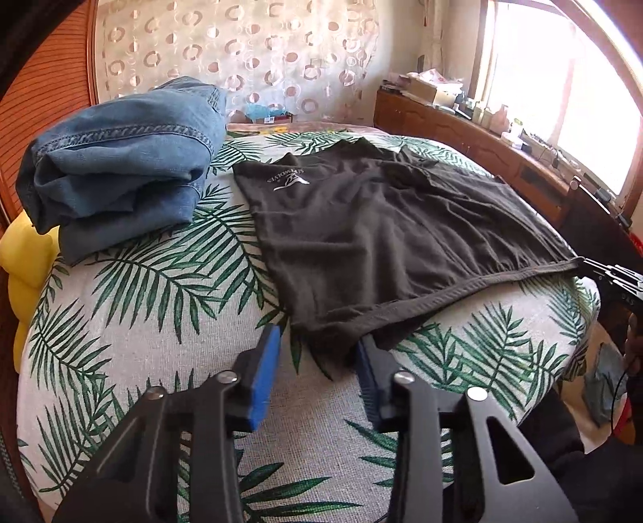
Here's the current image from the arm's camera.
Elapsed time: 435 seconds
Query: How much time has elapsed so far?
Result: 435 seconds have elapsed.
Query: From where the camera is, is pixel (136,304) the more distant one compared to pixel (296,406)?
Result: Yes.
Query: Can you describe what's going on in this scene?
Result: A dark garment is spread out on a surface covered with leaf-print fabric, and folded blue denim sits beside it. Two black gripper jaws reach in from the bottom of the view. Behind them are a patterned curtain, a wooden cabinet with various items on top, and a bright window.
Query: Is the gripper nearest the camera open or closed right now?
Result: It is open, with a clear gap between its jaws.
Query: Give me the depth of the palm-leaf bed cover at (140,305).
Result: About 134 mm.
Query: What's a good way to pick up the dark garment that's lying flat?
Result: Pinch an edge and lift gently.
